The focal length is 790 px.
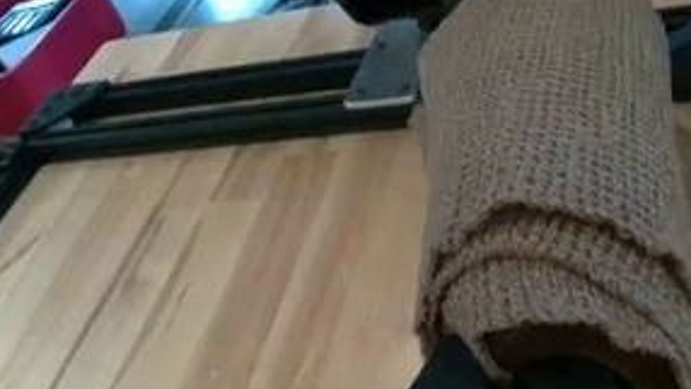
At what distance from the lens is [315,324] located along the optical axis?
42.1cm

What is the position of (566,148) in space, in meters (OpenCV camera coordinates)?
(0.030, -0.006, 0.106)

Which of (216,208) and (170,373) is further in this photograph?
(216,208)

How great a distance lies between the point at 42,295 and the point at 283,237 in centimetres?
16.8

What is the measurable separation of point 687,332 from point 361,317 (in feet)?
1.066

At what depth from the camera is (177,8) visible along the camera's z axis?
269.2 centimetres

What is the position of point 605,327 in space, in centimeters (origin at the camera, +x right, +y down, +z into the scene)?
(3.1, 1.6, 8.9)

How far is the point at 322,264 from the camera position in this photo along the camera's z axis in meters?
0.455

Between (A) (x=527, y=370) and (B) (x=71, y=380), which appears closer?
(A) (x=527, y=370)

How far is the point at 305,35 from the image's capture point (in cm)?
65.5

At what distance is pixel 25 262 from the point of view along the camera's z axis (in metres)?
0.557

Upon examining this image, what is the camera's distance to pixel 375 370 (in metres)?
0.385

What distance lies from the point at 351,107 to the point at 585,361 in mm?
443

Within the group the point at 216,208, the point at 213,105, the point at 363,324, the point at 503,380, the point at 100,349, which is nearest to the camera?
the point at 503,380

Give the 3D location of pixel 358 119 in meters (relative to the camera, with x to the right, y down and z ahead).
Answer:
(0.010, -0.050, 0.531)

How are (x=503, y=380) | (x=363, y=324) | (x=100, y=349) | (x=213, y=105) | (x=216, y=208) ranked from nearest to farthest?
(x=503, y=380) → (x=363, y=324) → (x=100, y=349) → (x=216, y=208) → (x=213, y=105)

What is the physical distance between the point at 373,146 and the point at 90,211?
0.701 feet

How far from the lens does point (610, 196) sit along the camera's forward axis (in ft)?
0.328

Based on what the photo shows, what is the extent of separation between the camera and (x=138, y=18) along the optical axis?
2.738 m

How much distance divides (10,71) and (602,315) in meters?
2.401

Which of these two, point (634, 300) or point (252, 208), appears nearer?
point (634, 300)

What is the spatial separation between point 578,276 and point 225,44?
24.83 inches

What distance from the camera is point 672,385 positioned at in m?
0.092
